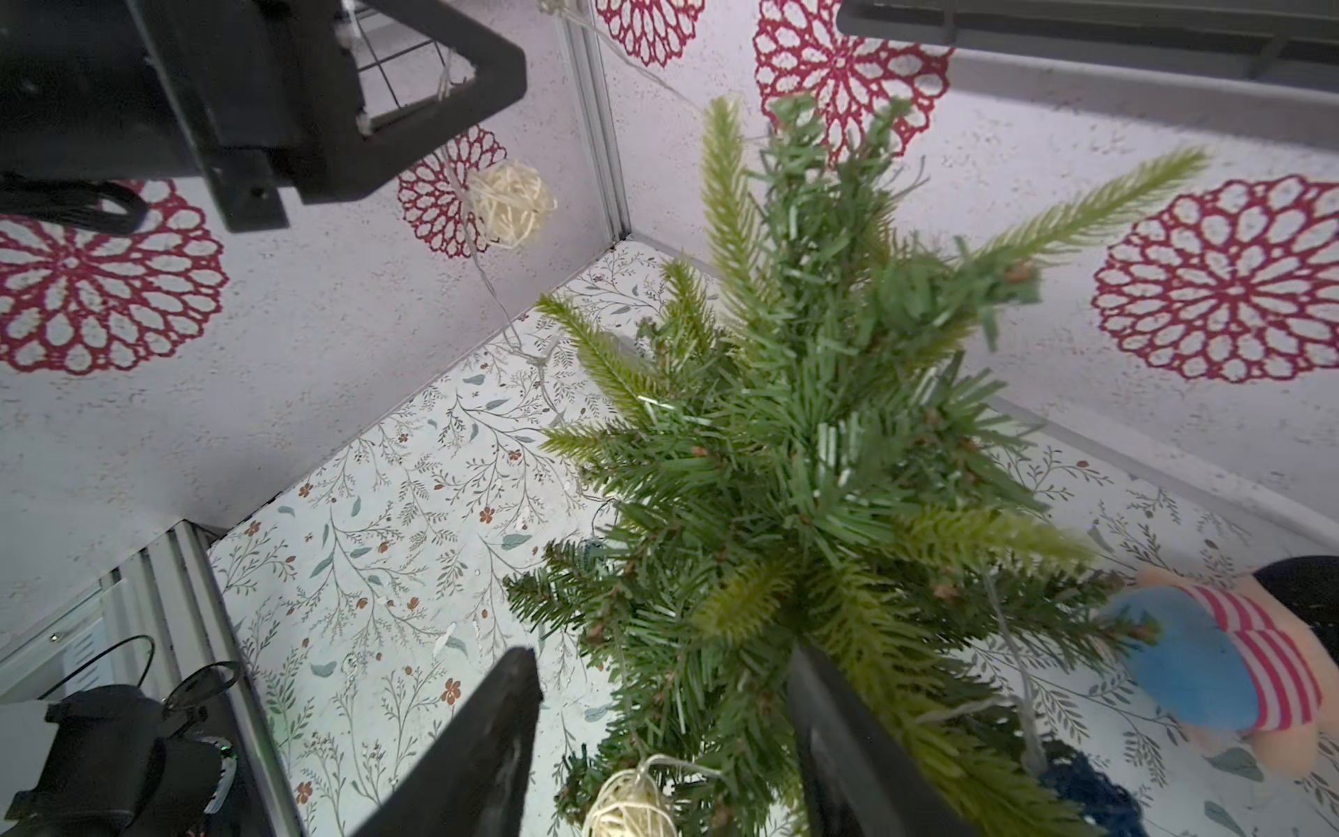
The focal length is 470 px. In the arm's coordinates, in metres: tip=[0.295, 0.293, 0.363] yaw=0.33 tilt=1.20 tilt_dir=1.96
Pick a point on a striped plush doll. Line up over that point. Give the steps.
Striped plush doll: at (1217, 667)
Spot straight below the gripper: (734, 809)
Gap right in the picture ≈ 0.326 m
Gap up in the picture ≈ 0.063 m
Picture right, in the arm's axes = (cos(yaw), sin(yaw)) = (cos(0.33), sin(0.33)) = (0.946, 0.324)
Picture up, in the arm's axes = (-sin(yaw), cos(yaw)) = (-0.324, 0.946)
Move = gap right × picture right + gap up × picture up = 0.326 × (0.946, 0.324) + 0.063 × (-0.324, 0.946) = (0.288, 0.165) m
Goal = tip + move = (0.295, 0.293) + (0.288, 0.165) = (0.583, 0.458) m
Distance to move = √(0.288² + 0.165²) = 0.332 m
Lined up already (within 0.02 m)? 0.332 ≥ 0.02, so no
